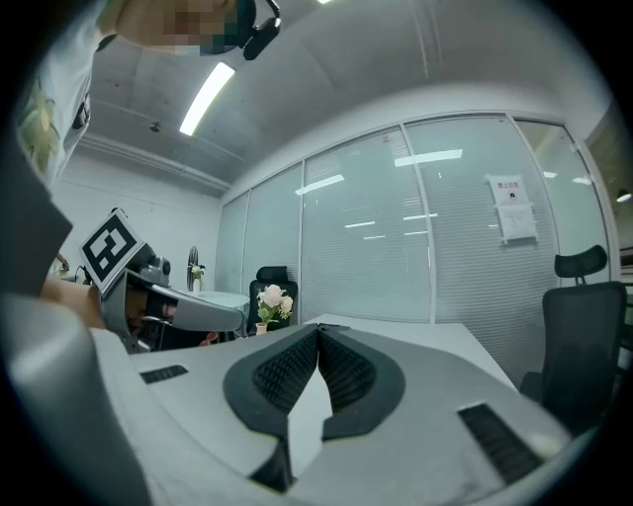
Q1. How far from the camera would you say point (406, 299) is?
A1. The distance from the camera to point (406, 299) is 0.90 m.

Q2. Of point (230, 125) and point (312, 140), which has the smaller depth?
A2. In the depth comparison of point (230, 125) and point (312, 140), the closer one is point (312, 140).

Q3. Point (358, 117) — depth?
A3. Point (358, 117) is at a depth of 1.30 m.

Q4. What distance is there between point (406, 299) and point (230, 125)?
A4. The distance separating point (406, 299) and point (230, 125) is roughly 3.57 m.

